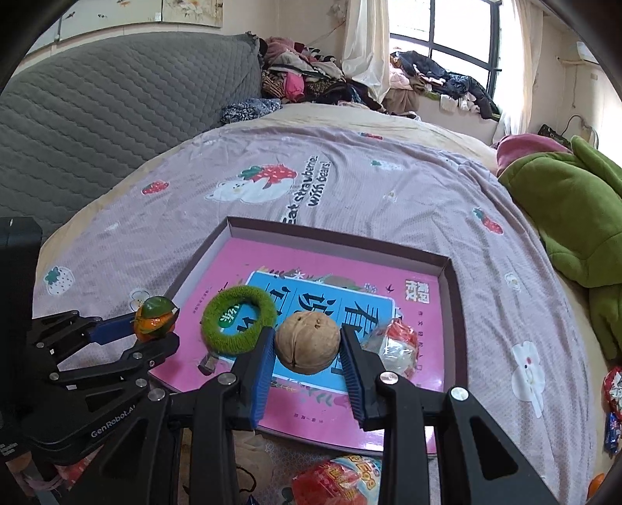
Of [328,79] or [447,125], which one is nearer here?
[328,79]

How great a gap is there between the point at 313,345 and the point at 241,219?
0.246 m

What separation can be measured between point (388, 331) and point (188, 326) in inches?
7.76

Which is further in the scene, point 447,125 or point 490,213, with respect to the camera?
point 447,125

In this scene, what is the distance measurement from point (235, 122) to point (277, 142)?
571mm

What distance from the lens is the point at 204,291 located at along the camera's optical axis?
258 millimetres

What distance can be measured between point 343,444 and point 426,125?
1.432 meters

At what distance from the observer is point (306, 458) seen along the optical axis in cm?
14.5

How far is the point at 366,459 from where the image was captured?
11.9 cm

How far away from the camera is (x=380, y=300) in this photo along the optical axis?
9.91 inches

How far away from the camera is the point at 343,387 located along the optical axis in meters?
0.189

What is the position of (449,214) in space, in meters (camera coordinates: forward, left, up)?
(0.368, -0.255, 0.104)

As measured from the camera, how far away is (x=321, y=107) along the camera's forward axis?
45.00 inches

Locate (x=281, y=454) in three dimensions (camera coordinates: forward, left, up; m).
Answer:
(0.146, 0.021, -0.143)

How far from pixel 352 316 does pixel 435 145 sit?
0.855 metres

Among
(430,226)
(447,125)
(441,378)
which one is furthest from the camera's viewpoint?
(447,125)

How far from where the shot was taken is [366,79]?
1.513m

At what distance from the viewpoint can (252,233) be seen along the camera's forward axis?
1.020ft

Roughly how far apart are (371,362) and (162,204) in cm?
46.1

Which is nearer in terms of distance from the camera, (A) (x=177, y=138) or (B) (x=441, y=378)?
(B) (x=441, y=378)

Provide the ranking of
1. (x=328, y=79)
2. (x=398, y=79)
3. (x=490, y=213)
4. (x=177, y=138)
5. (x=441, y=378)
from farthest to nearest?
(x=398, y=79) → (x=328, y=79) → (x=177, y=138) → (x=490, y=213) → (x=441, y=378)

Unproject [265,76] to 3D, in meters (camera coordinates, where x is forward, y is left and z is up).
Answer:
(1.215, 0.297, 1.343)

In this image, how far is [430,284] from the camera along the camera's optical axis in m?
0.262
